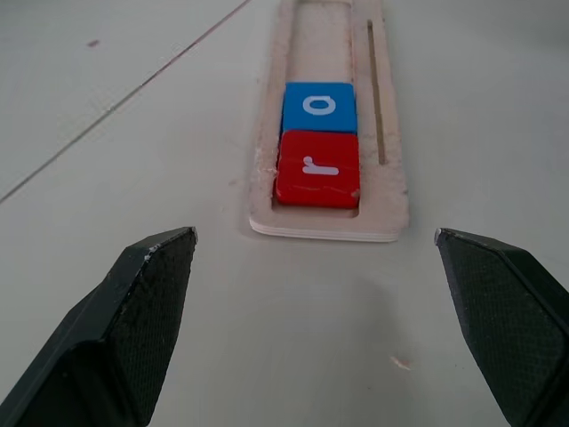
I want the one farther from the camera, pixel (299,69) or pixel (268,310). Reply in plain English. Given pixel (299,69) and pixel (268,310), the farther one from the lens is pixel (299,69).
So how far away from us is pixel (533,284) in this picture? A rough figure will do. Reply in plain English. Pixel (533,284) appears at a camera distance of 7 centimetres.
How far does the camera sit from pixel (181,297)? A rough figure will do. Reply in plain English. In camera coordinates, pixel (181,297) has a depth of 9 centimetres.
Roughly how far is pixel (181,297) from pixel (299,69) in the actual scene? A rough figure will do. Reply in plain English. A string stretched from pixel (181,297) to pixel (299,69) would measure 12 centimetres.
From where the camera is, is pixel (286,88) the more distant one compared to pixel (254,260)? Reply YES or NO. YES
